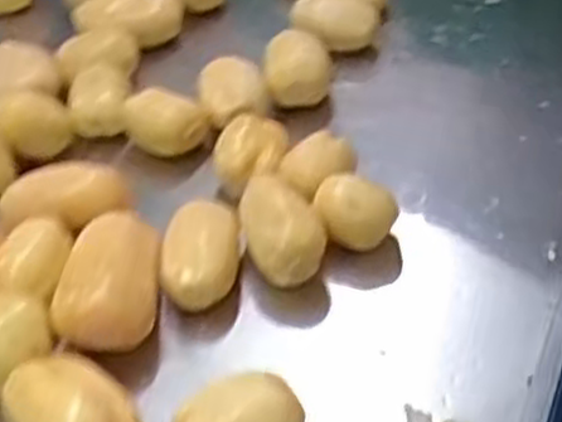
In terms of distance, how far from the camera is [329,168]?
88.8 centimetres

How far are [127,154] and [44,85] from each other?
138 mm

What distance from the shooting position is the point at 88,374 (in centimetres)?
72.4

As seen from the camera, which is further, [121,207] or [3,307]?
[121,207]

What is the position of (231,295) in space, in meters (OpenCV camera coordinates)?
(-0.043, 0.074, 0.860)

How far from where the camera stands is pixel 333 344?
88.1cm

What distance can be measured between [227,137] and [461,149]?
257 millimetres

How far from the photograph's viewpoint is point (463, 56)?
3.533ft

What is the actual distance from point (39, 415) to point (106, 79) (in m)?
0.41

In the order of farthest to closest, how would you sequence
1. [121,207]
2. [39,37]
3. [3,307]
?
[39,37], [121,207], [3,307]

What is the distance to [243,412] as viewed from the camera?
676 millimetres

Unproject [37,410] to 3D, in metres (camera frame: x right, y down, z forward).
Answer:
(-0.170, 0.139, 0.699)

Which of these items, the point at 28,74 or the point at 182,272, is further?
the point at 28,74

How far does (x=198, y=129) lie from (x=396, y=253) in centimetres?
24.2

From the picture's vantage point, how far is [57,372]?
0.71m

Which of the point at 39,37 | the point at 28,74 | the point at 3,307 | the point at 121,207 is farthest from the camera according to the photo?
the point at 39,37

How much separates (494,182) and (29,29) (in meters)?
0.65

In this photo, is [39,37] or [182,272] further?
[39,37]

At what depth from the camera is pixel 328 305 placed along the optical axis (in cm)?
87.8

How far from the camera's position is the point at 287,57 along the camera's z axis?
0.98 m

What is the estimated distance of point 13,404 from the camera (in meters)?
0.70

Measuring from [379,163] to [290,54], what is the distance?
148 mm

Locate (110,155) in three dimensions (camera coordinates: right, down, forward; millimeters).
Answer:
(-176, -59, 1006)
